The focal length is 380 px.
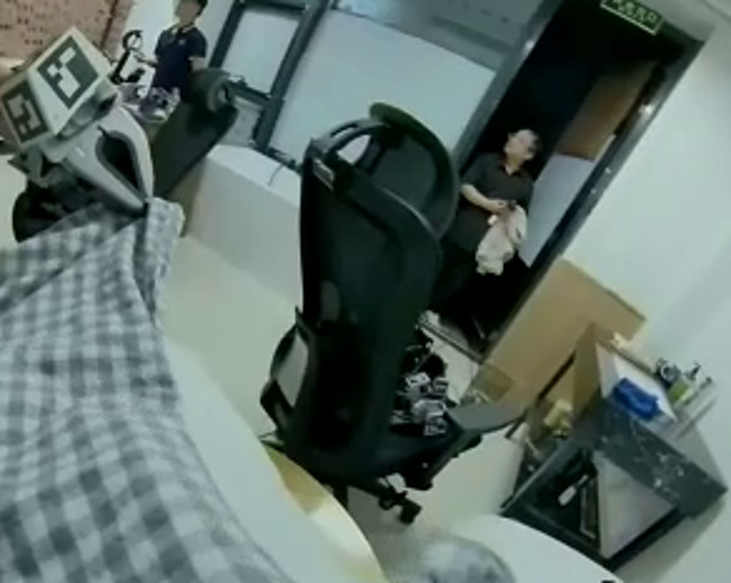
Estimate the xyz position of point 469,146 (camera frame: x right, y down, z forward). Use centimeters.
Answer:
(64.5, -98.5, 249.7)

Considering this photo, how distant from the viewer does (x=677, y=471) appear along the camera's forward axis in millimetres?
715

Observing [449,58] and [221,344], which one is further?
[449,58]

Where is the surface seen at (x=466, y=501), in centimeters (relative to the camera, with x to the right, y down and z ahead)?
(40.8, 87.9, 138.2)

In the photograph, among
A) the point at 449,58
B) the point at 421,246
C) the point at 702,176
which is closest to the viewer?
the point at 421,246

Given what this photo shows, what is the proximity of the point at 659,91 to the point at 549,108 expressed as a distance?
31.43 inches

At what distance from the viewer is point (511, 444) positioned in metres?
1.867

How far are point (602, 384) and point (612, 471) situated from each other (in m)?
0.832

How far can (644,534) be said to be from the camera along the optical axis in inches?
31.84

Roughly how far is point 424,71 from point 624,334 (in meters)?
2.188

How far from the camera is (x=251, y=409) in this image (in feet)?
4.996

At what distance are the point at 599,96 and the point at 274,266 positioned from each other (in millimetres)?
2530

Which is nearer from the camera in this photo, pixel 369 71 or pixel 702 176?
pixel 702 176

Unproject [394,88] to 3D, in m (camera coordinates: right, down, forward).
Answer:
(0.155, -1.454, 2.724)

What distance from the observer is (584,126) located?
97.82 inches

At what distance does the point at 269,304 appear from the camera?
2.313 metres

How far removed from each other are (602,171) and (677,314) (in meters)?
1.056

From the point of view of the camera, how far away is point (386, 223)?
21.98 inches

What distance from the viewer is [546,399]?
5.822ft

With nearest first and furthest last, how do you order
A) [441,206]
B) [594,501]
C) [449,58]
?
[441,206] < [594,501] < [449,58]

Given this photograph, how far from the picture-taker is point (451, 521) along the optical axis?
4.115 feet

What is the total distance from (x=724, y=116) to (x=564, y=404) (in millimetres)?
1795

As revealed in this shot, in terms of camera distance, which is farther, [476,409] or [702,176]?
[702,176]
